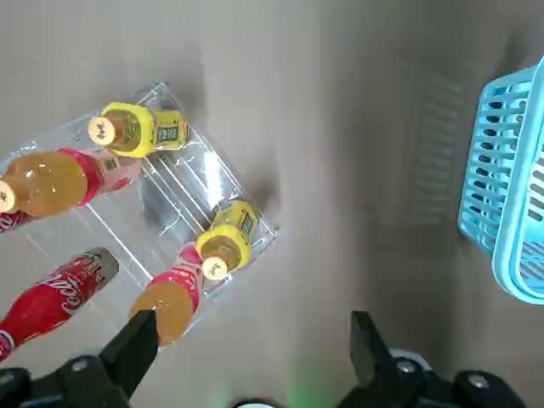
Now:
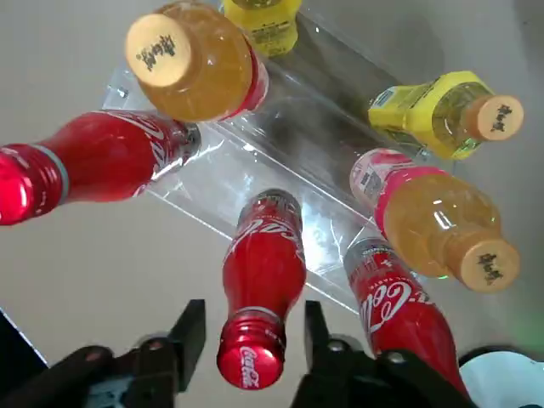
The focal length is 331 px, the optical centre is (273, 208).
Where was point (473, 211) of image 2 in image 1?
[170, 315]
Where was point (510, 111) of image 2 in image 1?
[220, 267]
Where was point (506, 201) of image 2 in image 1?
[298, 302]
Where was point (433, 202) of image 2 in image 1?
[159, 300]
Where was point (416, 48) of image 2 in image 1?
[264, 181]
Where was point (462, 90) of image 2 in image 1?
[219, 240]
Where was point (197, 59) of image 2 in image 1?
[21, 203]
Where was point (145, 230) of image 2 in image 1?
[33, 227]
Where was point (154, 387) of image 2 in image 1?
on the gripper
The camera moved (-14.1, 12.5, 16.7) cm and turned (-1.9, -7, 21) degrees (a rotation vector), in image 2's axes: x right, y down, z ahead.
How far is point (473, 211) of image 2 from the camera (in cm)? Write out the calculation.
Match in image 1: (170, 315)
Lens distortion: small
With the camera's turn undone = (170, 315) rotated by (1.9, 7, -21) degrees = (254, 322)
Parallax in x = 254 − 473 = -219 px
Pixels from centre = 254 − 273 = -19 px
Depth = (focal length × move right − pixels from centre × move ahead) / parallax = (331 × (-14.1) − (-19) × 16.7) / (-219) = (-4667.1 − (-317.3)) / (-219) = -4349.8 / (-219) = 19.9 cm
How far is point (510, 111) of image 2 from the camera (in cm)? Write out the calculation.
Match in image 1: (220, 267)
Lens distortion: small
With the camera's turn undone = (220, 267) rotated by (1.9, 7, -21) degrees = (282, 263)
Parallax in x = 282 − 510 = -228 px
Pixels from centre = 282 − 273 = 9 px
Depth = (focal length × move right − pixels from centre × move ahead) / parallax = (331 × (-14.1) − 9 × 16.7) / (-228) = (-4667.1 − 150.3) / (-228) = -4817.4 / (-228) = 21.1 cm
